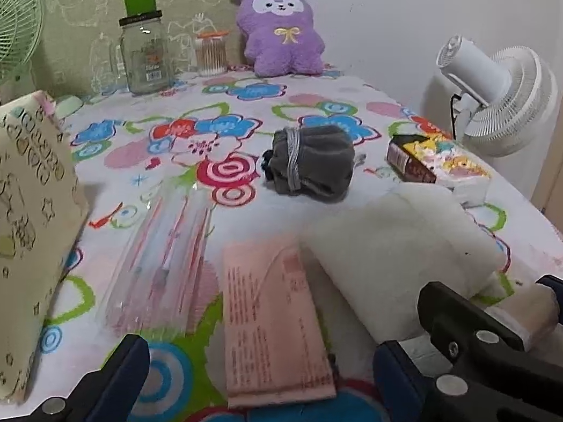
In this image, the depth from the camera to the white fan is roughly 47.2 centimeters.
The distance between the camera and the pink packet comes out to 12.0 centimeters.
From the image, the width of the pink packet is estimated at 3.8 centimeters.
